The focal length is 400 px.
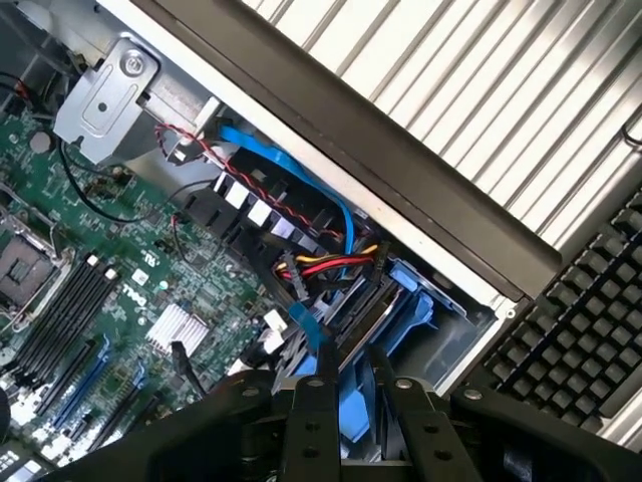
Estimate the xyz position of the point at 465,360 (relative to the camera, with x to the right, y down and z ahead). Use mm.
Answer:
(80, 64, 217)

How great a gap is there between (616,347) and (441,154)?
0.24 metres

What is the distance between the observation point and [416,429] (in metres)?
0.08

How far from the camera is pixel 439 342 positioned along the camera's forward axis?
0.860 feet

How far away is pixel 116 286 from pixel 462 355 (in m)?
0.32

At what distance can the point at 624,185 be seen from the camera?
0.36 metres

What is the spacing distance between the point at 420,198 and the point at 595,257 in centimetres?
23.2

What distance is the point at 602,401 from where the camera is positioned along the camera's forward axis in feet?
1.18

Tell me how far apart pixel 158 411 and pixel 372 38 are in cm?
41.2

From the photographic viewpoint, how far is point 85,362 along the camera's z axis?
382mm

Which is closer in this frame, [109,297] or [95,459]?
[95,459]

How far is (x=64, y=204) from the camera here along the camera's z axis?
0.37 meters

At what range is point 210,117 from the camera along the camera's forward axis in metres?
0.22

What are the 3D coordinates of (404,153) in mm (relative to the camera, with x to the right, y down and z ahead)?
(44, -48, 205)

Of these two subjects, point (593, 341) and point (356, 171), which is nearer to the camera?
point (356, 171)

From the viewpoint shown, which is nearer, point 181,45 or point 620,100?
point 181,45

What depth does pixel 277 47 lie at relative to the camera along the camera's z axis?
0.20 meters

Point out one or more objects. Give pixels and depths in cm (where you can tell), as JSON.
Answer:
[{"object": "flat blue ribbon cable", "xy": [300, 176]}, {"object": "small finned silver heatsink", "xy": [179, 326], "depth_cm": 36.9}, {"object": "disk", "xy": [357, 427], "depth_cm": 23.5}, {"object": "blue plastic drive bays", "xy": [407, 301]}]
